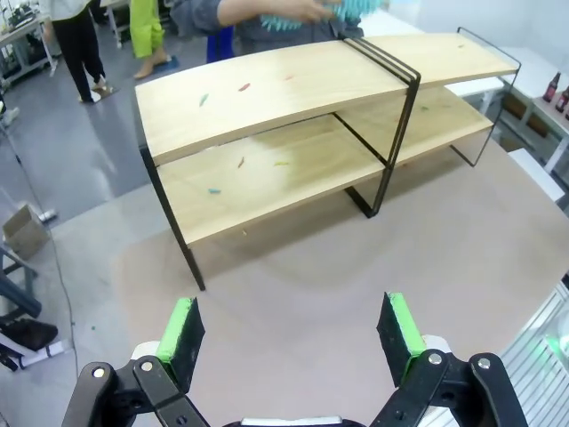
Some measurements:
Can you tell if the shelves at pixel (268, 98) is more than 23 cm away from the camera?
yep
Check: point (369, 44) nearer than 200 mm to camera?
nope
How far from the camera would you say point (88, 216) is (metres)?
1.821 m
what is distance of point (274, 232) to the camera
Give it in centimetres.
69.8 cm
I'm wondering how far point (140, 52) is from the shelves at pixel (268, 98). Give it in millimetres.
3054 mm
